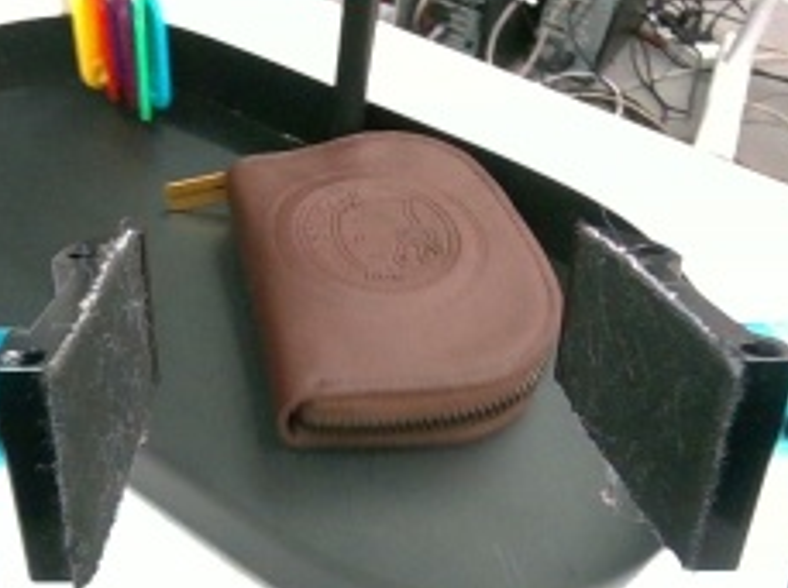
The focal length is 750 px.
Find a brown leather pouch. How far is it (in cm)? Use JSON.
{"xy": [397, 269], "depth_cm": 21.4}
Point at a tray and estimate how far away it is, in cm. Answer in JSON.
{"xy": [459, 545], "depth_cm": 18.9}
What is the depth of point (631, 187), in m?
0.300
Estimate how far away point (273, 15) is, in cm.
39.8
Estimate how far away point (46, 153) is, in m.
0.287
